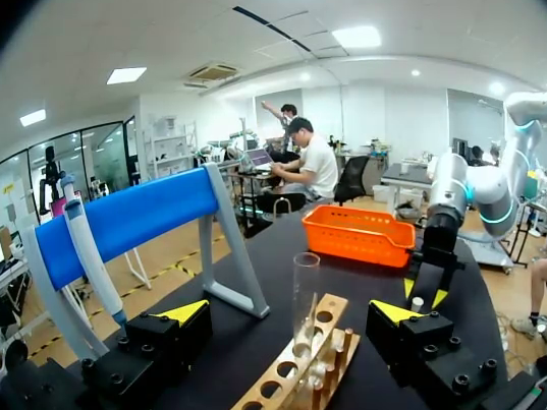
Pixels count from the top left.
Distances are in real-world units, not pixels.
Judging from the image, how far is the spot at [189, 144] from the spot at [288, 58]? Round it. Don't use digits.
two hundred ninety-three centimetres

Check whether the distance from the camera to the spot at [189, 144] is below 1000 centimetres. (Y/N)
Y

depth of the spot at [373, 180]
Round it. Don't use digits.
three hundred sixty-nine centimetres

